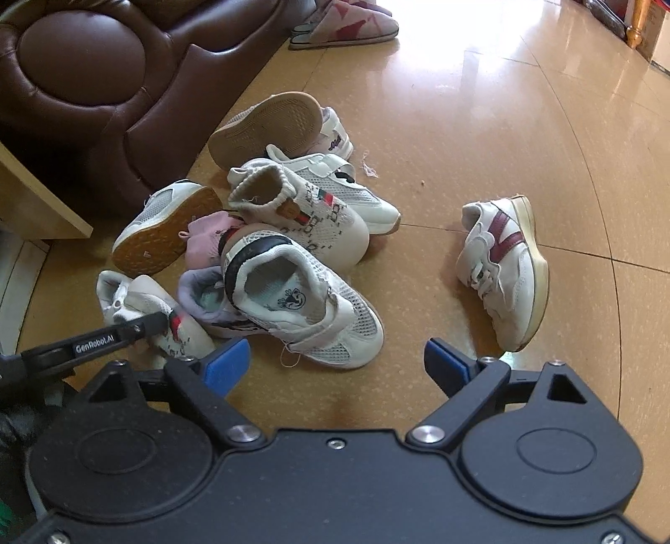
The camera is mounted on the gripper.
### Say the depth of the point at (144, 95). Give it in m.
It's 0.304 m away.

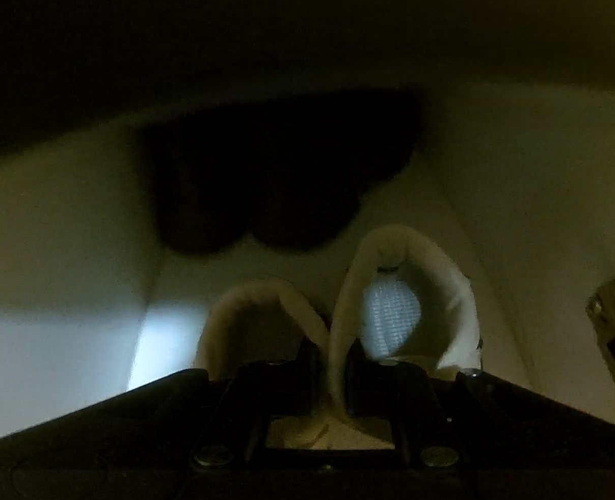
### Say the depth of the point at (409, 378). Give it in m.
It's 0.083 m away.

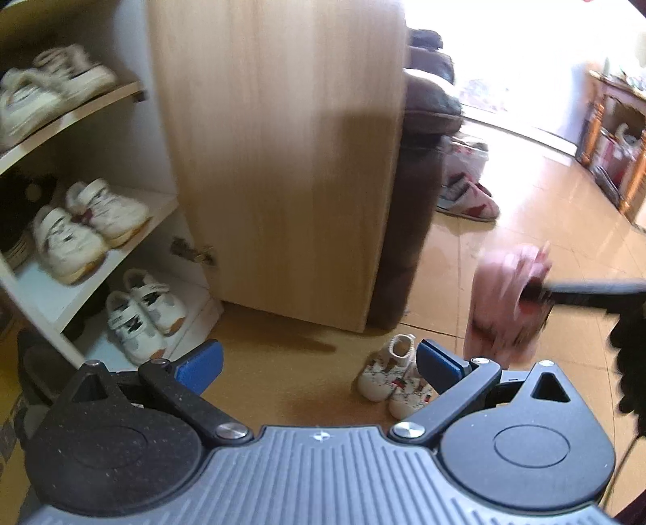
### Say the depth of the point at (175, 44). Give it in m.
It's 0.241 m away.

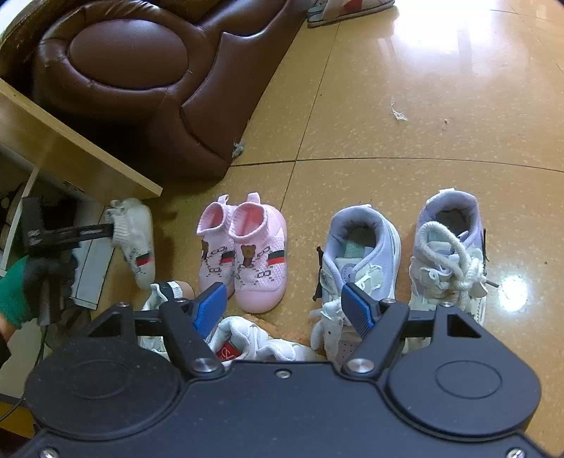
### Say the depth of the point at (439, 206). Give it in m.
It's 0.190 m away.

